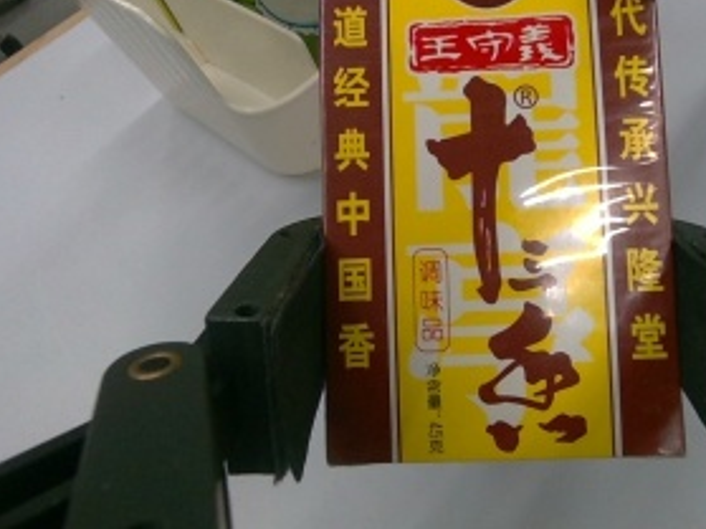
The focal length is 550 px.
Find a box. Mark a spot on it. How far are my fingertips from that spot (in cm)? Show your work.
Where the fingertips would meet: pixel (483, 261), depth ~ 11.4 cm
Box: pixel (504, 320), depth ~ 8.1 cm
Ahead = object depth - fingertip depth = 8.1 - 11.4 = -3.3 cm
Right of the fingertips ~ 0.1 cm
Down from the fingertips ~ 0.7 cm
Total distance = sqrt(ahead**2 + right**2 + down**2) = sqrt((-3.3)**2 + 0.1**2 + 0.7**2) = 3.4 cm
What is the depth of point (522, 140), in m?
0.08
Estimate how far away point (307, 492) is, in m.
0.17
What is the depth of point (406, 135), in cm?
8.4
